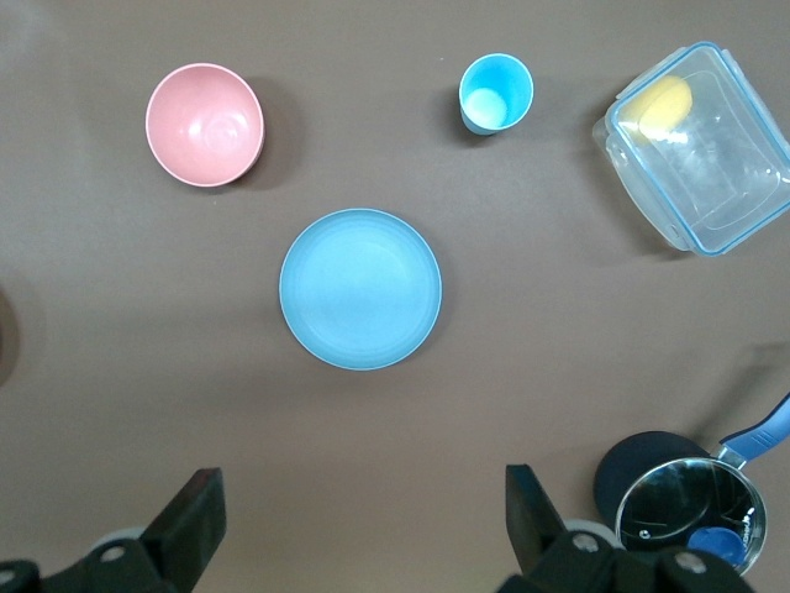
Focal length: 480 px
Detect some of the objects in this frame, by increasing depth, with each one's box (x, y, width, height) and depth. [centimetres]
- yellow object: [620, 75, 72, 67], 52.0 cm
- clear plastic food container: [594, 42, 196, 214], 52.8 cm
- blue cup: [459, 53, 74, 83], 55.3 cm
- pink bowl: [146, 63, 118, 124], 57.8 cm
- blue plate: [280, 209, 162, 162], 60.7 cm

